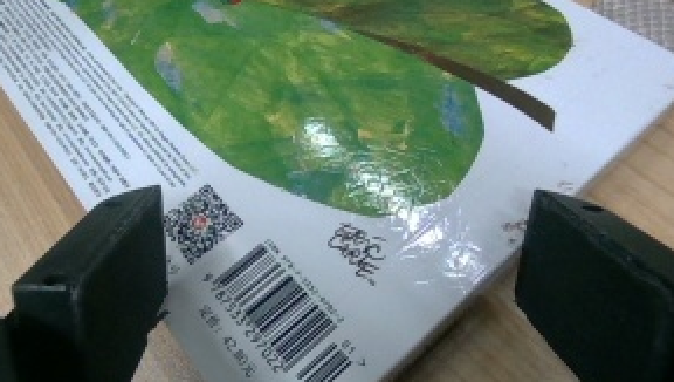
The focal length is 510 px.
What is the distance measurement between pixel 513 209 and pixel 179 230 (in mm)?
71

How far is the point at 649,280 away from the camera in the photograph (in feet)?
0.218

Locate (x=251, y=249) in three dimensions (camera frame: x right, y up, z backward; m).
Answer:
(-0.018, -0.012, -0.105)

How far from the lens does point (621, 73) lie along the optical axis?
4.90 inches

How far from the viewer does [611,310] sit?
7.2cm

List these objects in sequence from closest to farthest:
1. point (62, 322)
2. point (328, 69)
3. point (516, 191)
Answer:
point (62, 322)
point (516, 191)
point (328, 69)

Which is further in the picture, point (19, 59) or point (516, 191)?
point (19, 59)

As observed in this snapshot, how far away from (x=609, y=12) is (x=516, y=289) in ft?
0.317

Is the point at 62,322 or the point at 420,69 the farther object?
the point at 420,69

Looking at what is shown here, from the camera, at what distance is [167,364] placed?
0.108 m

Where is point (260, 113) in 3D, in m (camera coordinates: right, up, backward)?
(-0.019, 0.019, -0.124)

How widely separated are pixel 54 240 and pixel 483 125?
108 millimetres

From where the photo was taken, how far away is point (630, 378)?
6.9cm

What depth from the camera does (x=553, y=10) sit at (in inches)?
5.35

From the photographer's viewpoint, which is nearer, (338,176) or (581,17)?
(338,176)

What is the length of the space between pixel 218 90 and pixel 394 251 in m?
0.062

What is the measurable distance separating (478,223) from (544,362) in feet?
0.104

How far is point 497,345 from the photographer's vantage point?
0.109 m

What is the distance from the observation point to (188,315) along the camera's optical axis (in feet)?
0.325

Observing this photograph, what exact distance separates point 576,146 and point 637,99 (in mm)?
20

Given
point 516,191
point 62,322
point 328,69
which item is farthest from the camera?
point 328,69

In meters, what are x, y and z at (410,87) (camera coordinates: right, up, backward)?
(0.017, 0.025, -0.125)

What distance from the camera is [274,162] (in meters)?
0.116
